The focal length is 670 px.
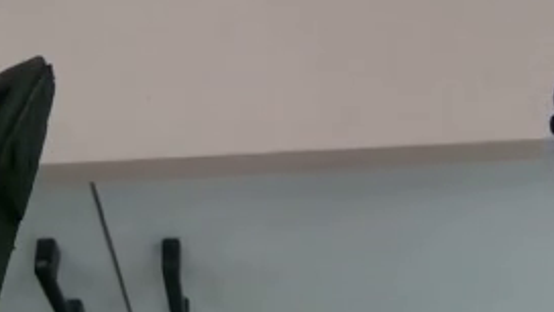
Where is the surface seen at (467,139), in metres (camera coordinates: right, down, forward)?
(0.106, -0.010, 0.376)

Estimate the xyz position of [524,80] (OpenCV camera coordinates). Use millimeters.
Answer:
(150, -46, 407)

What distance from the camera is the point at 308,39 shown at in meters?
0.426

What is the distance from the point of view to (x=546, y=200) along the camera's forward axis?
1.422 ft

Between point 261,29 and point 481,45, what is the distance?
0.142m

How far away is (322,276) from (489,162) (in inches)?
6.14

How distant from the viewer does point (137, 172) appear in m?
0.369

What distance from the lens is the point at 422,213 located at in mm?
437

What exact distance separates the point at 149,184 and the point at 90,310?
17.0 centimetres

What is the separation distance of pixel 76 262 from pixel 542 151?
1.010 ft

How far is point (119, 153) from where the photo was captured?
14.31 inches

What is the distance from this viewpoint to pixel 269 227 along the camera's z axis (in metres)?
0.440

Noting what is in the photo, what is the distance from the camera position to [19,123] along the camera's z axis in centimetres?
10.0

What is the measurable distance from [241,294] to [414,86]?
0.691ft

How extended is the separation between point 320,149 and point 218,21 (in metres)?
0.122

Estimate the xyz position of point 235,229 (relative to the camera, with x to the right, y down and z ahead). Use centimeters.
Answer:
(-2.8, 4.7, 44.0)

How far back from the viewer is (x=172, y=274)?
17.68 inches

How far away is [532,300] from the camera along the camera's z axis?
1.789 ft
